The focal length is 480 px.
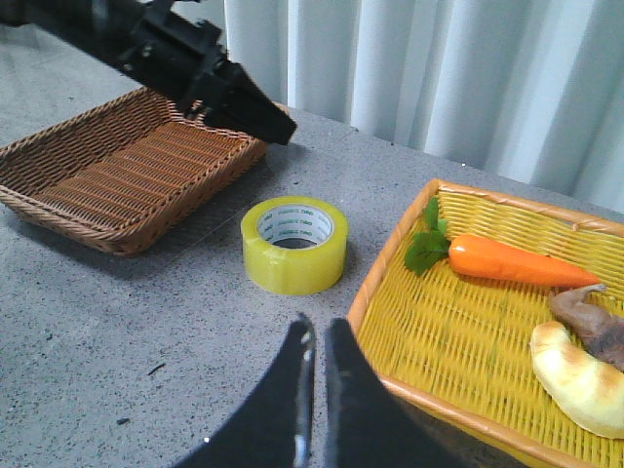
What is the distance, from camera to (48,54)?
101.6 centimetres

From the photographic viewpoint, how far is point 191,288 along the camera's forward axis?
47.9 cm

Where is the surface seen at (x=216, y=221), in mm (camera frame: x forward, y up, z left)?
(565, 3, 117)

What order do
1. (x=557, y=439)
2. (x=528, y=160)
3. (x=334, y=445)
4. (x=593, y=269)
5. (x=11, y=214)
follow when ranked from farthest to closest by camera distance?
1. (x=528, y=160)
2. (x=11, y=214)
3. (x=593, y=269)
4. (x=557, y=439)
5. (x=334, y=445)

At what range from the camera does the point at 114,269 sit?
1.624 ft

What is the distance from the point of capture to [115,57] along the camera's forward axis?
1.184 ft

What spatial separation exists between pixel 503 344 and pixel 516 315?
0.04m

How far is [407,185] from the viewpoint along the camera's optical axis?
0.65 m

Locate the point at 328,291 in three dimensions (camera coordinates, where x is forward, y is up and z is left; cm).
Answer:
(48.4, -6.8, -1.2)

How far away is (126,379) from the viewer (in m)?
0.39

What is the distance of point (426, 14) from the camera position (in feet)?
2.18

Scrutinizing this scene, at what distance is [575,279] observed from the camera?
0.46 m

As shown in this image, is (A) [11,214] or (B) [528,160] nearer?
(A) [11,214]

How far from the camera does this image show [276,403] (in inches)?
3.06

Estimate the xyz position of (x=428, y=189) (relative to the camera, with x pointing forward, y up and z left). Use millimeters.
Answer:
(527, 38, -124)

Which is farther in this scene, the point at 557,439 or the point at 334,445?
the point at 557,439

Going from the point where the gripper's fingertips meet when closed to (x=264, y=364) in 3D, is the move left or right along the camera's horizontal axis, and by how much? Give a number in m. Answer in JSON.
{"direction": "left", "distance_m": 0.045}

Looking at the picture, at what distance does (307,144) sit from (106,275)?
361 mm

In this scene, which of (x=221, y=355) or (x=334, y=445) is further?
(x=221, y=355)

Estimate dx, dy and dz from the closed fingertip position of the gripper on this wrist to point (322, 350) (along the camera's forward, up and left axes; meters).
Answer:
(-0.021, 0.006, -0.001)

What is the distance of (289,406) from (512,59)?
66.8cm

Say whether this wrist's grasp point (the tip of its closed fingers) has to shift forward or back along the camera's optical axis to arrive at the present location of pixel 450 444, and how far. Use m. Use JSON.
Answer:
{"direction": "forward", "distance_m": 0.238}

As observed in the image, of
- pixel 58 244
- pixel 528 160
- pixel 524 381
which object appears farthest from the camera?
pixel 528 160

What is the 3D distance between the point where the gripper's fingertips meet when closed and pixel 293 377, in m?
0.03

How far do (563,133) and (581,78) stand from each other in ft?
0.24

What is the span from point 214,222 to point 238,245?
5.1 centimetres

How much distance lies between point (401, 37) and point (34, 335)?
0.59 meters
